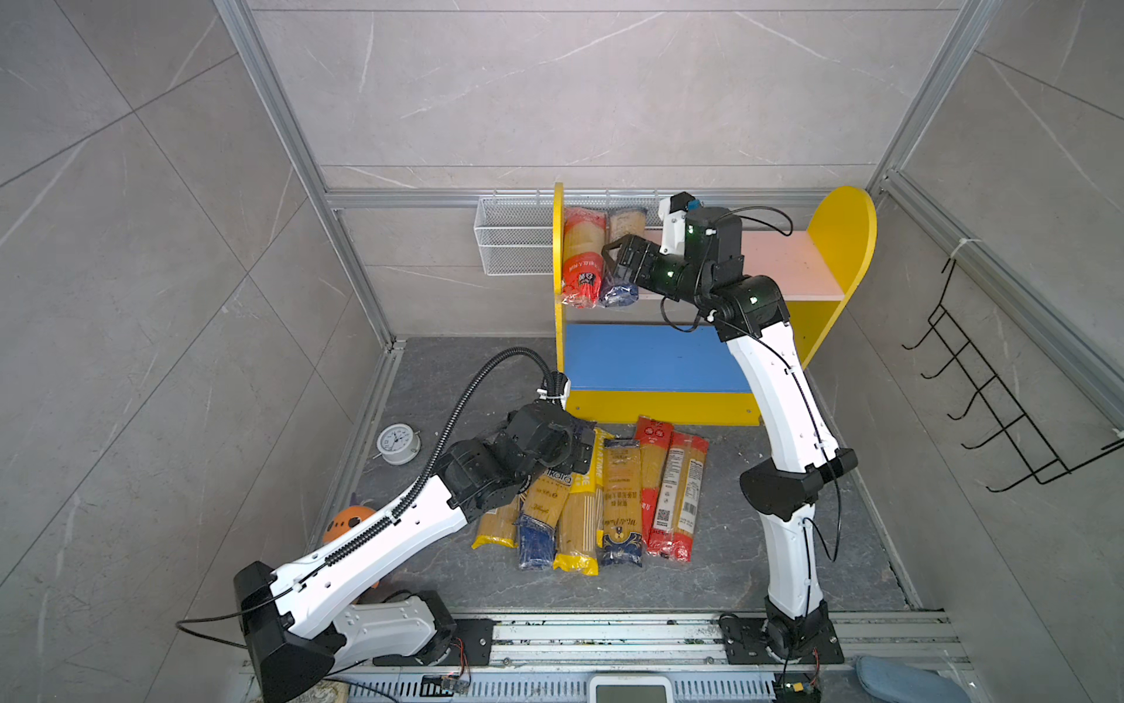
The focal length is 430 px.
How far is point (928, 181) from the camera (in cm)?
81.8
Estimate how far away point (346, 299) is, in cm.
107.2
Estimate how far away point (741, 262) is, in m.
0.543
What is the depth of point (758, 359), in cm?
51.0
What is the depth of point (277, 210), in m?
0.817
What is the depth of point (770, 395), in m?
0.521
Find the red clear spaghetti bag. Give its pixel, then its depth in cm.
(585, 230), 80.2 cm
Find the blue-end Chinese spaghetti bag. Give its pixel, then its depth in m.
(623, 471), 0.919 m
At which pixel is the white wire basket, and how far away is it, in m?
(502, 224), 0.999 m
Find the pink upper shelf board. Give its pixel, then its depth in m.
(794, 259), 0.799 m
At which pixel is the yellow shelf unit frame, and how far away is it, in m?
(856, 225), 0.674 m
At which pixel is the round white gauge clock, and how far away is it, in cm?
(396, 442), 96.9 cm
